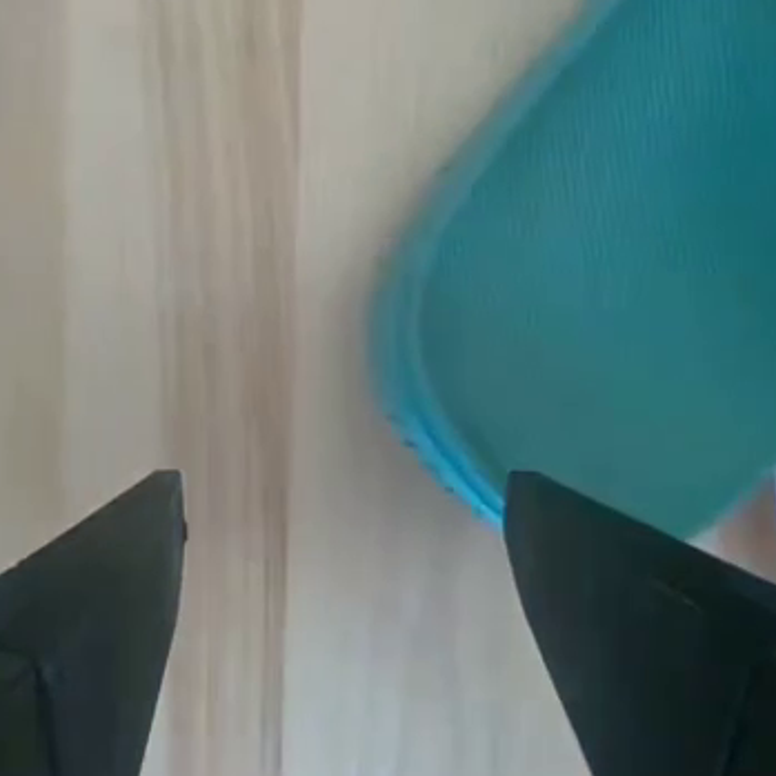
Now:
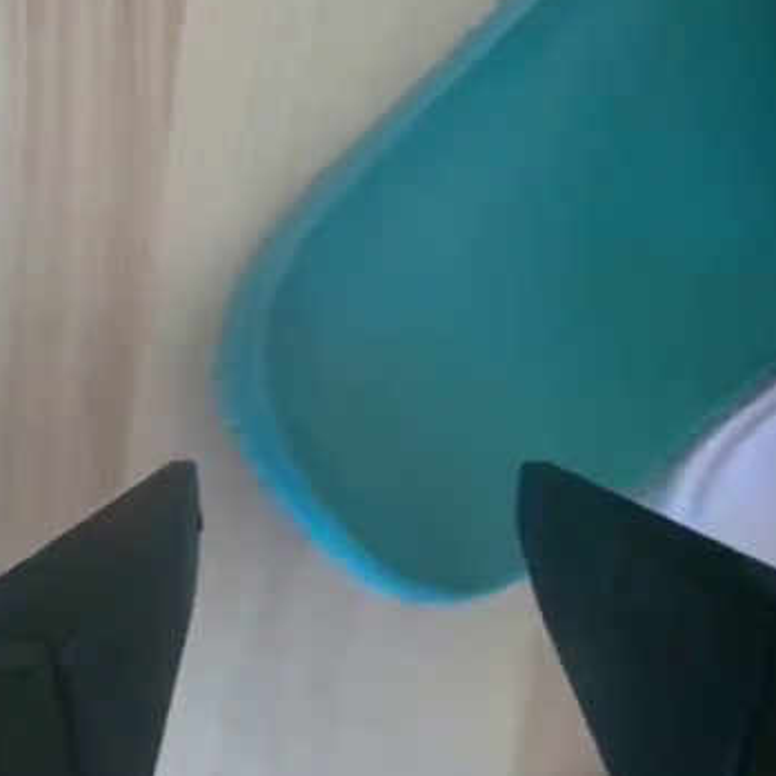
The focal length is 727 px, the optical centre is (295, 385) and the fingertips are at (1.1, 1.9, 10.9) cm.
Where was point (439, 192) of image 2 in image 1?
[568, 165]
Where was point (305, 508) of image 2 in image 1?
[473, 487]
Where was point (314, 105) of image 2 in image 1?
[432, 99]
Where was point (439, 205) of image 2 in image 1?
[569, 178]
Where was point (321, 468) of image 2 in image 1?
[477, 447]
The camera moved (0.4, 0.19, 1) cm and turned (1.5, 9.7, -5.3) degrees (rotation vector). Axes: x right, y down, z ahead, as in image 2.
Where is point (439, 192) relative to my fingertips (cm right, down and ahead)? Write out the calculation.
In image 1: (568, 165)
Lens distortion: small
Corrected for the turn = (568, 165) rotated by (-1.5, -9.7, 5.3) degrees = (450, 215)
Disparity in y = 215 - 192 = 23 px
Pixels from centre = 215 - 385 = -170 px
Depth = (focal length * move down - pixels from centre * move ahead) / disparity = (727 * 0.19 - (-170) * 1) / 23 = (138.13 - (-170)) / 23 = 308.13 / 23 = 13.4 cm
Right of the camera = (x - centre x) * depth / focal length = (439 - 295) * 13.4 / 727 = 2.7 cm
Down from the camera = (y - centre y) * depth / focal length = (192 - 385) * 13.4 / 727 = -3.6 cm
From the fingertips = (right, down, depth) - fingertips = (2.7, -3.6, 13.4) - (1.1, 1.9, 10.9) = (1.6, -5.5, 2.5) cm
If I closed now, would that point be between the fingertips? no
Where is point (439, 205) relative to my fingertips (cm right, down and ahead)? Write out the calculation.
In image 1: (569, 178)
Lens distortion: small
Corrected for the turn = (569, 178) rotated by (-1.5, -9.7, 5.3) degrees = (450, 227)
Disparity in y = 227 - 205 = 22 px
Pixels from centre = 227 - 385 = -158 px
Depth = (focal length * move down - pixels from centre * move ahead) / disparity = (727 * 0.19 - (-158) * 1) / 22 = (138.13 - (-158)) / 22 = 296.13 / 22 = 13.5 cm
Right of the camera = (x - centre x) * depth / focal length = (439 - 295) * 13.5 / 727 = 2.7 cm
Down from the camera = (y - centre y) * depth / focal length = (205 - 385) * 13.5 / 727 = -3.3 cm
From the fingertips = (right, down, depth) - fingertips = (2.7, -3.3, 13.5) - (1.1, 1.9, 10.9) = (1.6, -5.2, 2.6) cm
If I closed now, would that point be between the fingertips? no
